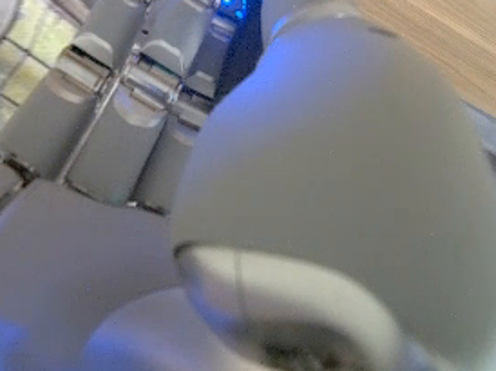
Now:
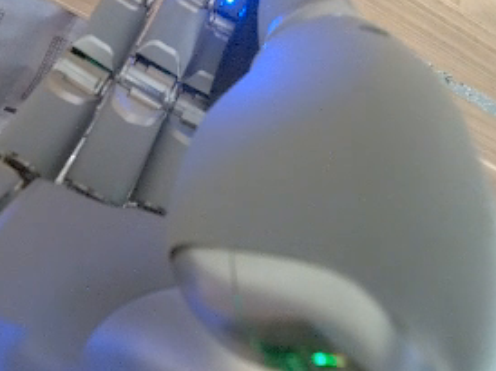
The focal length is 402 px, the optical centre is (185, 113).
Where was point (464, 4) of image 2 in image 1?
out of view
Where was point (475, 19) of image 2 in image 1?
out of view
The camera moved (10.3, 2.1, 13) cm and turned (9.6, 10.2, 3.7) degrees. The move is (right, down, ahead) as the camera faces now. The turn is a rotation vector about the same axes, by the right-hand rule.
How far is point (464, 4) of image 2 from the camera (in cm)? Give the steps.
Same point in image 1: out of view, so can't triangulate
Estimated depth ≈ 31.9 cm
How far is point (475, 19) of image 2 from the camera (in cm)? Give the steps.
Same point in image 1: out of view, so can't triangulate
Estimated depth ≈ 32.6 cm
